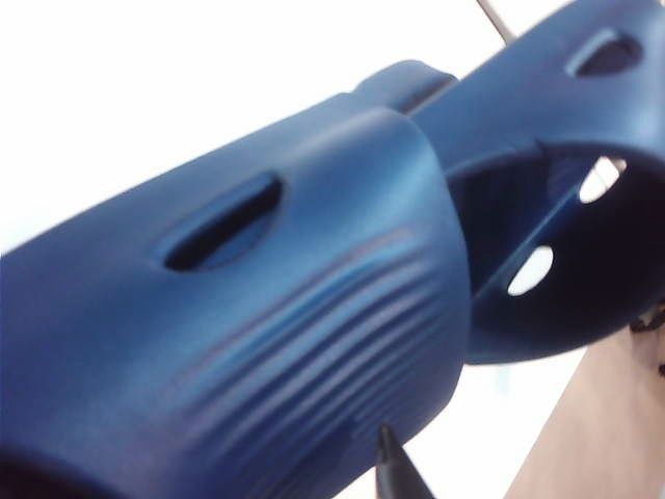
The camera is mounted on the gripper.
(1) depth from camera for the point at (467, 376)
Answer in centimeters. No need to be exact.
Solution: 29 centimeters or so.
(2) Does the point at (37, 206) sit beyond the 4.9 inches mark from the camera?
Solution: Yes.
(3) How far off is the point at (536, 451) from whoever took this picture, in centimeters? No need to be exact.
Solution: Its depth is about 173 centimeters.
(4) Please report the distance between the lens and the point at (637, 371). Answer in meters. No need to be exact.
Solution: Depth: 2.40 meters.
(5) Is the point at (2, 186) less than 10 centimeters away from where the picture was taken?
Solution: No.
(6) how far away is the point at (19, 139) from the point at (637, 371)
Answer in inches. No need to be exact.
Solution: Just about 112 inches.
